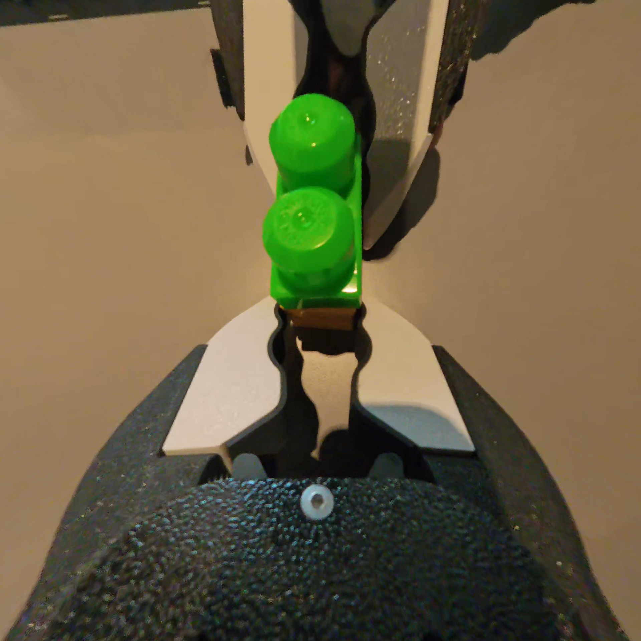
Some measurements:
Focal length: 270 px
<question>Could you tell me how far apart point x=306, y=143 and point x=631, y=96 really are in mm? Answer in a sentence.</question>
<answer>The direct distance between point x=306, y=143 and point x=631, y=96 works out to 227mm.</answer>
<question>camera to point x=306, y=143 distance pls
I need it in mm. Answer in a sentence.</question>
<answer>Seen from the camera, point x=306, y=143 lies at a depth of 78mm.</answer>
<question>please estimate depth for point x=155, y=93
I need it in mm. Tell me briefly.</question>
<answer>Judging by eye, point x=155, y=93 is 191mm from the camera.</answer>
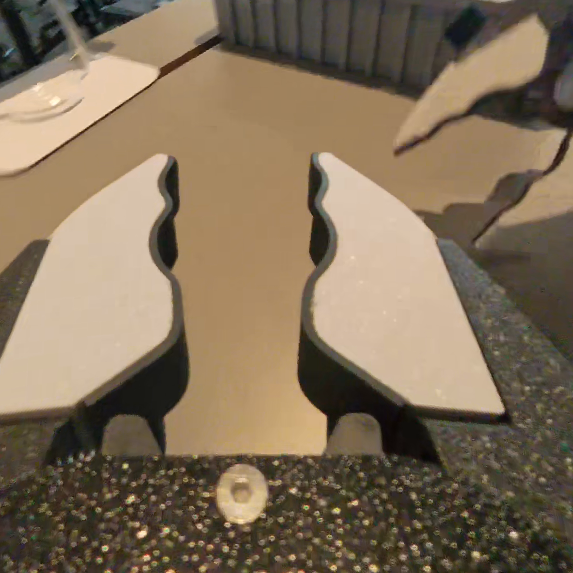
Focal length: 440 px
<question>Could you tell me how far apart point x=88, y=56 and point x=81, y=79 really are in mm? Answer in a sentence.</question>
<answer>The direct distance between point x=88, y=56 and point x=81, y=79 works out to 66mm.</answer>
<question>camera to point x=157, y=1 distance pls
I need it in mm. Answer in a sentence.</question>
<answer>Seen from the camera, point x=157, y=1 lies at a depth of 2490mm.</answer>
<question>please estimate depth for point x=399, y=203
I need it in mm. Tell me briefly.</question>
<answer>Judging by eye, point x=399, y=203 is 104mm from the camera.</answer>
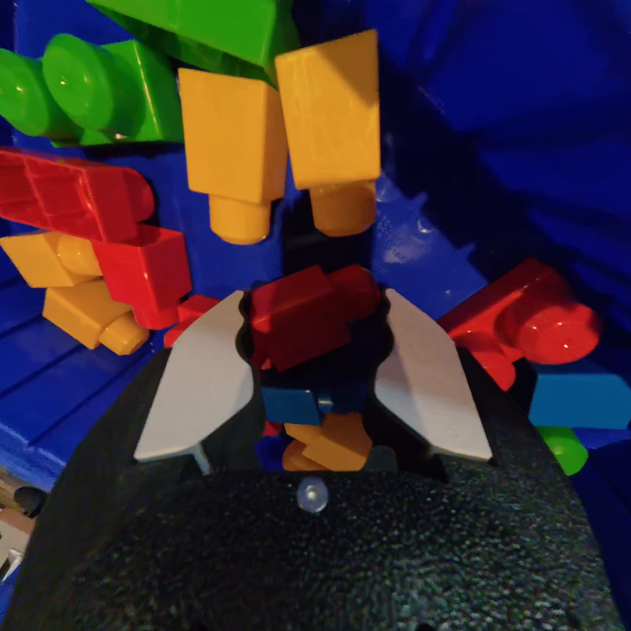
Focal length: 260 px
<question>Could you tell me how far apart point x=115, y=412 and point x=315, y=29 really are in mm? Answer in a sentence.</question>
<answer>The direct distance between point x=115, y=412 and point x=315, y=29 works out to 146mm.</answer>
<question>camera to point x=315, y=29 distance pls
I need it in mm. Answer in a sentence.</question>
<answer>Seen from the camera, point x=315, y=29 lies at a depth of 100mm.</answer>
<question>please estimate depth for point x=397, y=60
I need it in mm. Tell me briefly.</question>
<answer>Judging by eye, point x=397, y=60 is 96mm from the camera.</answer>
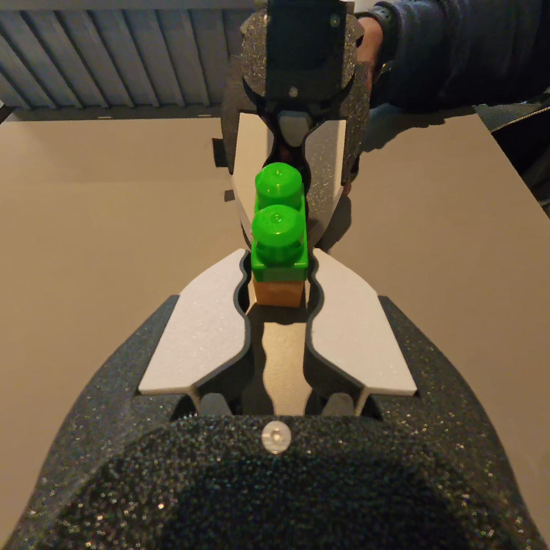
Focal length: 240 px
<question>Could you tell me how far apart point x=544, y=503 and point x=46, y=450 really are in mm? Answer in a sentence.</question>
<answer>The direct distance between point x=544, y=503 and point x=46, y=450 works out to 273mm.</answer>
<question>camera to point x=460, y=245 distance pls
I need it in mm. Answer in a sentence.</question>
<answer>Seen from the camera, point x=460, y=245 lies at a depth of 204mm.</answer>
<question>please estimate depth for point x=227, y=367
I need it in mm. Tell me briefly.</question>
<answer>Judging by eye, point x=227, y=367 is 67mm from the camera.</answer>
